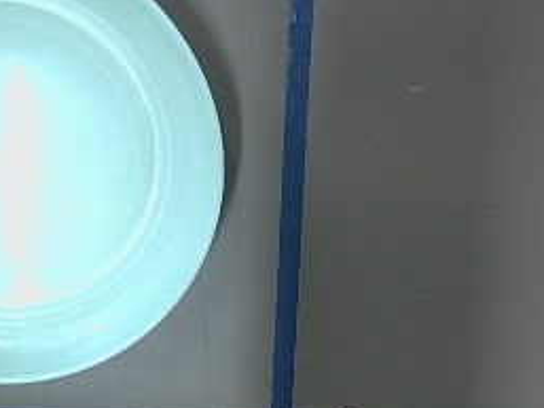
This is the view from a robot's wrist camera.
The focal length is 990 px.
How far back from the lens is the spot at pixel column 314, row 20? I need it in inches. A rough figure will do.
approximately 17 inches
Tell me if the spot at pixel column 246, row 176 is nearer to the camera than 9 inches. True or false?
false
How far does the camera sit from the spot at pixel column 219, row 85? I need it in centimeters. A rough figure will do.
approximately 43 centimeters
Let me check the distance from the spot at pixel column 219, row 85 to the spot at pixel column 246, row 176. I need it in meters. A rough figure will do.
approximately 0.04 meters
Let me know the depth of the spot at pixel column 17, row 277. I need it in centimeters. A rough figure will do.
approximately 44 centimeters
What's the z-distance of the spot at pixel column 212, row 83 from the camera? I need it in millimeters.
approximately 428 millimeters
